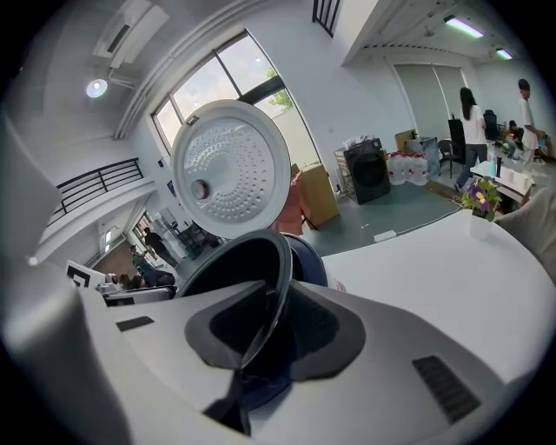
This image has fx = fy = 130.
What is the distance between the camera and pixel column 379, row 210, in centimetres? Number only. 149.5
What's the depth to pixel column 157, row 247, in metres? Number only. 2.768
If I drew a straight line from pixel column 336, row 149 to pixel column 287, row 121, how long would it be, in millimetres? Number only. 1179
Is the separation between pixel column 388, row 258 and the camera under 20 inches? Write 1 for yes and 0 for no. 1
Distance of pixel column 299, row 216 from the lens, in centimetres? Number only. 137.0
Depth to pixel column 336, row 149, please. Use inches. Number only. 88.2
